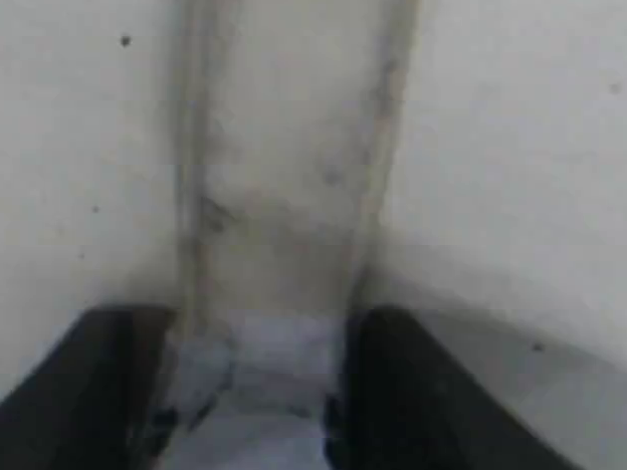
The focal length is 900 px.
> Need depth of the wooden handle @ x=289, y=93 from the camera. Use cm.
11 centimetres
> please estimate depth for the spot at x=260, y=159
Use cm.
11 centimetres
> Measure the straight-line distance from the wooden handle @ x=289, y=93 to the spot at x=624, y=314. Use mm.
52 millimetres
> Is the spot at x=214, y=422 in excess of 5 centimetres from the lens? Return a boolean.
true
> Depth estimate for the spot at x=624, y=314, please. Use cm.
12 centimetres
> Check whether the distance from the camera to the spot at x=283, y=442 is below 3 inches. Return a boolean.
false
